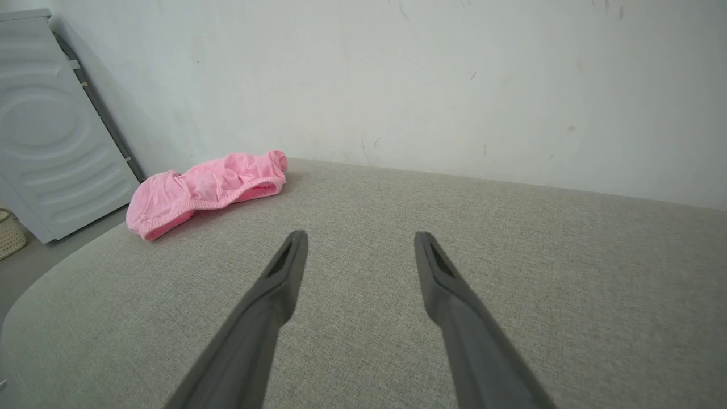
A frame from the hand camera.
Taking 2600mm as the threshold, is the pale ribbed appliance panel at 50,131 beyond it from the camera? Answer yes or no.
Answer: No.
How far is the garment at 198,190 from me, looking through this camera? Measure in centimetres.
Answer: It's 39.2cm away.
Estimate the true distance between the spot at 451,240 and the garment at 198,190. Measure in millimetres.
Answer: About 342mm, straight-line.
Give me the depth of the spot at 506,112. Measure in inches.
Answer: It's about 17.9in away.
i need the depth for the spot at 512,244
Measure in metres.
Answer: Around 0.260m.
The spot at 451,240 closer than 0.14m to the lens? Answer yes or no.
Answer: No.
